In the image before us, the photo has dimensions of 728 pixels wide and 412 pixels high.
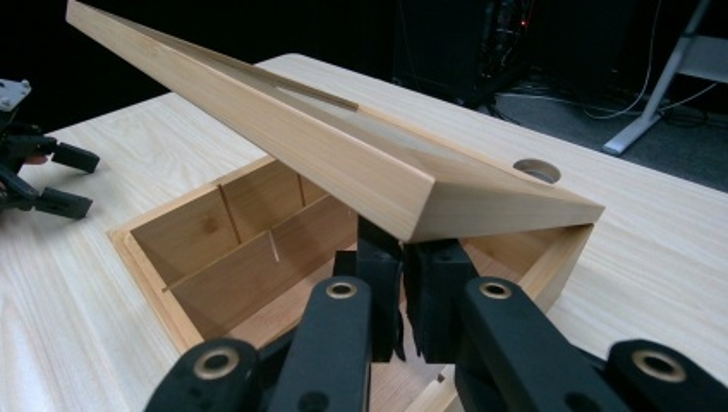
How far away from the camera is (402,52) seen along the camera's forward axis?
183.0 cm

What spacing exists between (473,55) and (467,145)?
4.786ft

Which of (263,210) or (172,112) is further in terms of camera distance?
(172,112)

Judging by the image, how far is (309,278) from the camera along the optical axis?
30.0 centimetres

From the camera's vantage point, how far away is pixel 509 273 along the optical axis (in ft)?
0.974

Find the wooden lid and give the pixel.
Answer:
(344, 155)

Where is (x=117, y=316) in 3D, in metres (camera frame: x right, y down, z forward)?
(-0.192, 0.087, 0.290)

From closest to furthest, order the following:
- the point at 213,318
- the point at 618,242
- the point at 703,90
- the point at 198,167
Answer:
the point at 213,318 < the point at 618,242 < the point at 198,167 < the point at 703,90

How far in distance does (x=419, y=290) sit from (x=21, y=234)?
456mm

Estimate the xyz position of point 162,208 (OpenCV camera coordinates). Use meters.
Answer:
(-0.145, 0.002, 0.268)

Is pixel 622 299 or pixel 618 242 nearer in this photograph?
pixel 622 299

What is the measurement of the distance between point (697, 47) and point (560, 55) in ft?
2.086

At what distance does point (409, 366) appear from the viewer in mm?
244

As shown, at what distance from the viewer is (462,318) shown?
7.1 cm

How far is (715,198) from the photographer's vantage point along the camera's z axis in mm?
365

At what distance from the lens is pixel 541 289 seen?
20.2cm

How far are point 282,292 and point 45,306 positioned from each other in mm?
196

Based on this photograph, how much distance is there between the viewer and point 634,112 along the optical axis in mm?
1875
